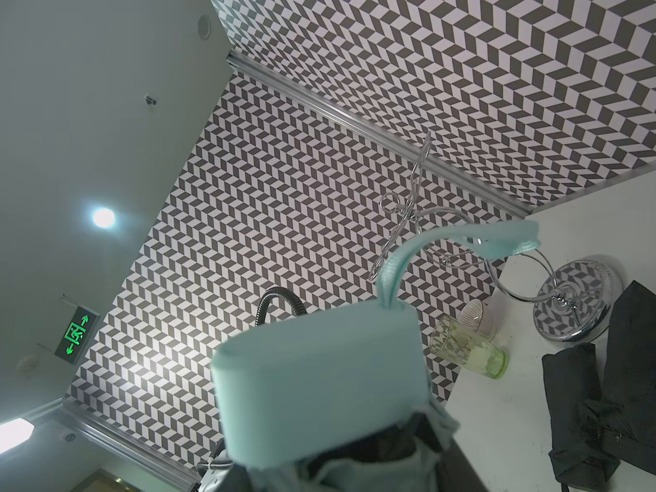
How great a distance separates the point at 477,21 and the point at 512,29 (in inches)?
1.95

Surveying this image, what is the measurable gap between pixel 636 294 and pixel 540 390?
8.21 inches

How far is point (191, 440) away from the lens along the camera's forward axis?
72.4cm

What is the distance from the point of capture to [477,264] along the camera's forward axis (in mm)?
730

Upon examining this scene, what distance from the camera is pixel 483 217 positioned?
742 mm

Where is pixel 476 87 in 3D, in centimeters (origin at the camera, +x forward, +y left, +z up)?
(50.0, -26.8, 26.7)

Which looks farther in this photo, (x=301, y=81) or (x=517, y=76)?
(x=301, y=81)

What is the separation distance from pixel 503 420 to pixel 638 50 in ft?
1.769

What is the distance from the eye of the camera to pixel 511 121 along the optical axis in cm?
52.7

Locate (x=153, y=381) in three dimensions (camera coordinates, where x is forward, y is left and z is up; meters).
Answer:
(0.734, 0.468, -0.341)

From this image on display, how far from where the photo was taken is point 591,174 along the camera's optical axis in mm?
528

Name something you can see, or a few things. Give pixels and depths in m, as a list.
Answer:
- black folded umbrella (575, 408): 0.327 m

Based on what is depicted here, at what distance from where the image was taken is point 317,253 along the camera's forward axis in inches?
29.10

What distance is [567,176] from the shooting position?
567 mm

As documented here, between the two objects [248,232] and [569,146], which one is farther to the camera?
[248,232]

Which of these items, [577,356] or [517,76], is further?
[517,76]

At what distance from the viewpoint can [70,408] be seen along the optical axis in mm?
732

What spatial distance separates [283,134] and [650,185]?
28.86 inches
